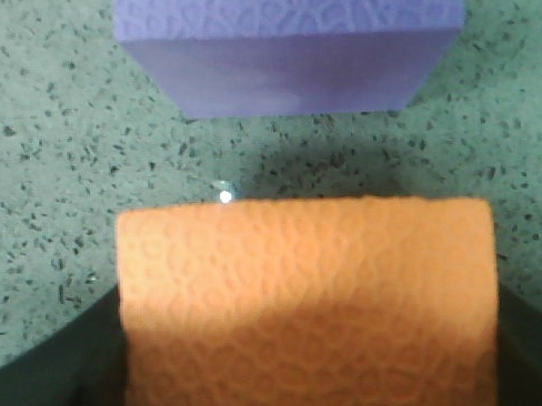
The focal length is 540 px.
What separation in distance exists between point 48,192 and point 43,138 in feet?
0.050

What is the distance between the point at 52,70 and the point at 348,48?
9.5 cm

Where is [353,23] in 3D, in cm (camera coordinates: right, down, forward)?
(1.4, -3.1, 9.1)

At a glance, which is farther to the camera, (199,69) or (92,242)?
(92,242)

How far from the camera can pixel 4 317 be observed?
15.1 centimetres

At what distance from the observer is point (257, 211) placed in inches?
3.37

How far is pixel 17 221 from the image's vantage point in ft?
0.502

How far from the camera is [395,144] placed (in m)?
0.147

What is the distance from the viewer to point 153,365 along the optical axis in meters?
0.085

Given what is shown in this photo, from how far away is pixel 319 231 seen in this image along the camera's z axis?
3.34 inches

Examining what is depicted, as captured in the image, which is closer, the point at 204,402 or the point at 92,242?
the point at 204,402

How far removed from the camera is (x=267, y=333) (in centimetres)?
8.4

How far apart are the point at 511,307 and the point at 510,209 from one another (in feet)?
0.197

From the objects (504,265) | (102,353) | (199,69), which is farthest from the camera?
(504,265)

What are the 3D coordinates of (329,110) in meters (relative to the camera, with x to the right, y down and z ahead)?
(0.016, -0.025, 0.145)

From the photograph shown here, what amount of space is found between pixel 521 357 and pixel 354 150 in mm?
80

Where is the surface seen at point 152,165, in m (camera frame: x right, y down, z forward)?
(-0.032, -0.010, 0.151)

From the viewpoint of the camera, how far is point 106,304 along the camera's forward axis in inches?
3.72

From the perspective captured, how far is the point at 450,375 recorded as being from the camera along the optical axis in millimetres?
84

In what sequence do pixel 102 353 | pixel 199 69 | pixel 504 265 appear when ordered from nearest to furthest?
pixel 102 353, pixel 199 69, pixel 504 265

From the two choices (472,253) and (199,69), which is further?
(199,69)

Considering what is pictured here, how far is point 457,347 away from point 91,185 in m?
0.106

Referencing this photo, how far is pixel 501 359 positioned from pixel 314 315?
0.029m
